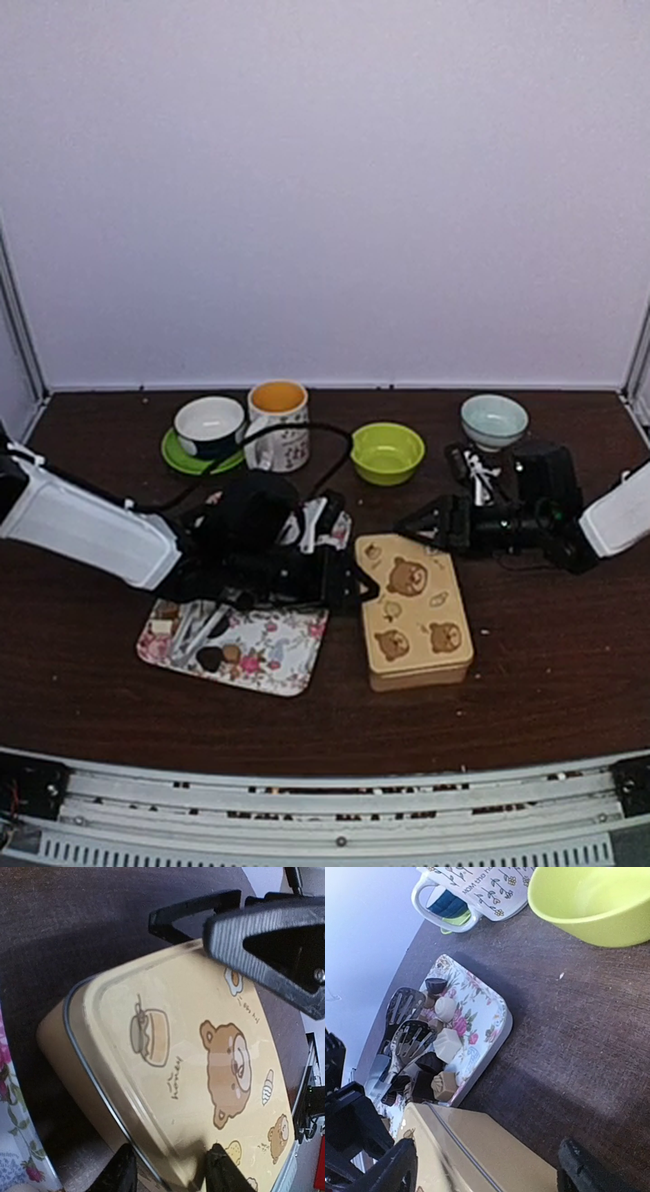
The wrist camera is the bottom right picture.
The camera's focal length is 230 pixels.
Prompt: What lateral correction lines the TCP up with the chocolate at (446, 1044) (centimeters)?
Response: 3.7 cm to the left

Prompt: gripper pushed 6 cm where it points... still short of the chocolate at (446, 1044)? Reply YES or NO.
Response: YES

